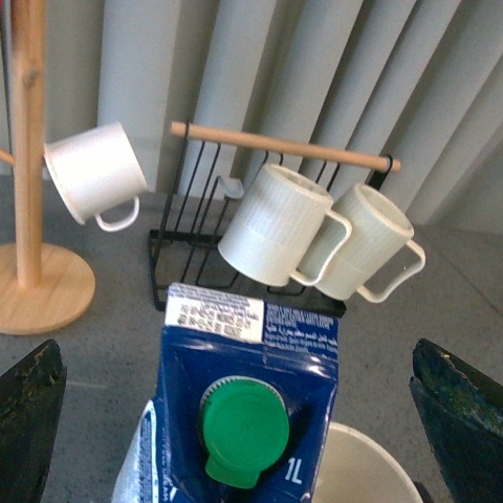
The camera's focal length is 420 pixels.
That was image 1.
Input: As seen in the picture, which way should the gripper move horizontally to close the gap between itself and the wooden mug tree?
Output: left
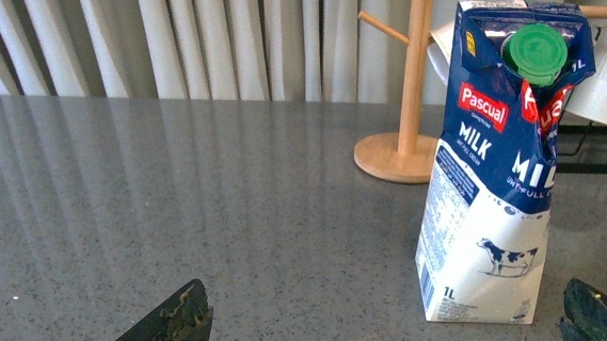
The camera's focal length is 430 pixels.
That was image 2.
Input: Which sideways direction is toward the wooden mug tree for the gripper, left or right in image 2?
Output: right
